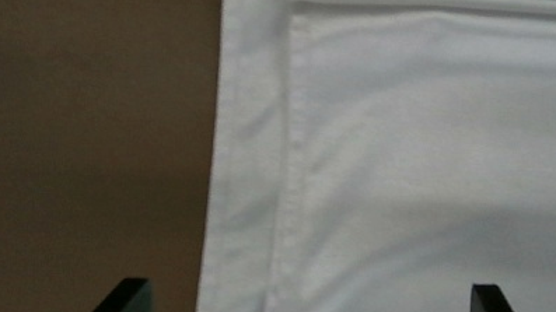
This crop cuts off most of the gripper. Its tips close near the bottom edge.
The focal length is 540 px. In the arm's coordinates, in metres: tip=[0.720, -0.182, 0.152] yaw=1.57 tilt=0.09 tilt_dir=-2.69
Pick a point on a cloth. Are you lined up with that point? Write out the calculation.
Cloth: at (509, 182)
Spot straight below the gripper: (339, 209)
Error right in the picture ~ 0.098 m
Error up in the picture ~ 0.014 m
Picture right, in the arm's axes = (cos(yaw), sin(yaw)) = (cos(1.57), sin(1.57)) = (0.001, 1.000)
Picture up, in the arm's axes = (-sin(yaw), cos(yaw)) = (-1.000, 0.001)
Move = error right * picture right + error up * picture up = 0.098 * (0.001, 1.000) + 0.014 * (-1.000, 0.001) = (-0.014, 0.098) m
New position = tip + move = (0.720, -0.182) + (-0.014, 0.098) = (0.706, -0.084) m
Length of the move = sqrt((-0.014)**2 + 0.098**2) = 0.099 m
Lined up (within 0.02 m)? 0.099 >= 0.02, so no
